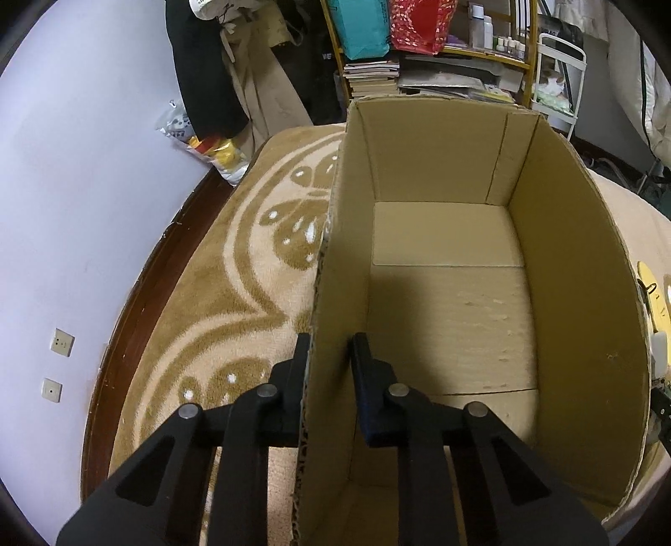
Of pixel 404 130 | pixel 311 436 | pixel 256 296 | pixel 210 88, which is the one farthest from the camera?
pixel 210 88

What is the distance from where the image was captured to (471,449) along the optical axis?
0.169ft

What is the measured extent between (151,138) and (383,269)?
960 mm

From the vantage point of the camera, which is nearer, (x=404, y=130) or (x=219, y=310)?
(x=404, y=130)

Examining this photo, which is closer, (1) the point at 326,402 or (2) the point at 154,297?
(1) the point at 326,402

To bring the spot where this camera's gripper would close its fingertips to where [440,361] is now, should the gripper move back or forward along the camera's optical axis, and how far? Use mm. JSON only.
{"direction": "forward", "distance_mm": 26}

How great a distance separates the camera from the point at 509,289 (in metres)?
0.165

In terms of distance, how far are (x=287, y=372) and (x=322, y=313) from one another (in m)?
0.026

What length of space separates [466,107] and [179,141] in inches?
39.32

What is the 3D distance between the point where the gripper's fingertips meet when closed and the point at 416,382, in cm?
7.1

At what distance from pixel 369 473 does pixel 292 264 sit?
7.37 inches

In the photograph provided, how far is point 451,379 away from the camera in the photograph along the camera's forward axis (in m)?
0.148

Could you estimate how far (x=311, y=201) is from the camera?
0.279 metres

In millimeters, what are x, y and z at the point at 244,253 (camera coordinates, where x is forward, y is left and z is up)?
(267, 93, 23)

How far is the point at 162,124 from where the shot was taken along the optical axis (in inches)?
25.29

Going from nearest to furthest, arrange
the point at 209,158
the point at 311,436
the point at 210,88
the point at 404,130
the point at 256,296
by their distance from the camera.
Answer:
the point at 311,436 → the point at 404,130 → the point at 256,296 → the point at 210,88 → the point at 209,158

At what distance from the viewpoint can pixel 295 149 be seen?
350 millimetres

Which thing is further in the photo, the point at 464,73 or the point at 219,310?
the point at 464,73

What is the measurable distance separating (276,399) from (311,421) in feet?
0.043

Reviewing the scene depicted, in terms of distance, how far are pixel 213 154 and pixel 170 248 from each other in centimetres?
41.5

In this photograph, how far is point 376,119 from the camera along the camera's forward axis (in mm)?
154

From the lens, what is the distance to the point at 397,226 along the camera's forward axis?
21.4cm

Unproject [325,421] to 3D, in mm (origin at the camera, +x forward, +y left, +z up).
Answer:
(85, 2, -54)

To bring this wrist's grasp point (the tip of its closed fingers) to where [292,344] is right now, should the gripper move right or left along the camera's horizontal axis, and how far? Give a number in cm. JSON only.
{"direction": "left", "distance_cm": 3.1}

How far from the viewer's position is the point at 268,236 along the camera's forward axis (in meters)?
0.269

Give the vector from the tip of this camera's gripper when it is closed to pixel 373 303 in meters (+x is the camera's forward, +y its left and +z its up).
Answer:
(0.056, -0.031, 0.014)

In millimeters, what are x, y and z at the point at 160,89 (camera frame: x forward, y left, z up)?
(596, 617, 666)
